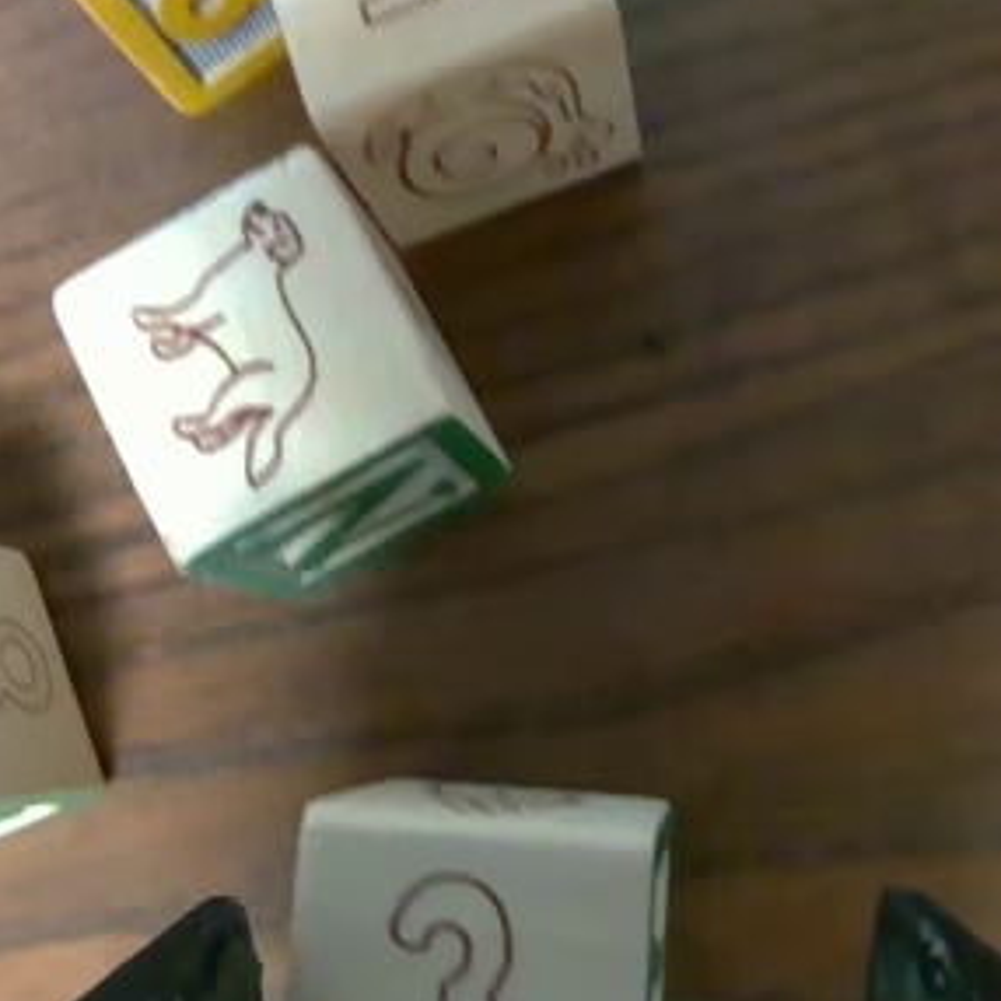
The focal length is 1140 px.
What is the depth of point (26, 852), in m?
0.13
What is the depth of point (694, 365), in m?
0.13
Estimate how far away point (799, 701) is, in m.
0.12
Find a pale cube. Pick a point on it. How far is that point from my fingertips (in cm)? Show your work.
Where the fingertips would meet: pixel (539, 996), depth ≈ 9.5 cm
Pale cube: pixel (456, 47), depth ≈ 10.2 cm
Ahead = object depth - fingertip depth = 10.2 - 9.5 = 0.7 cm
Right of the fingertips ≈ -0.8 cm
Down from the fingertips ≈ -8.3 cm
Distance = sqrt(ahead^2 + right^2 + down^2) = sqrt(0.7^2 + (-0.8)^2 + (-8.3)^2) = 8.4 cm
